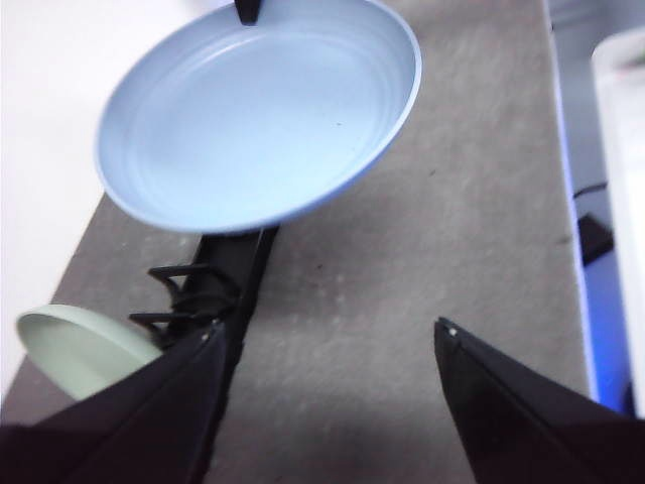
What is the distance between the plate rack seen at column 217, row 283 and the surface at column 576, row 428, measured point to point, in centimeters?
50.4 centimeters
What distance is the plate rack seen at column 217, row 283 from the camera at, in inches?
21.5 inches
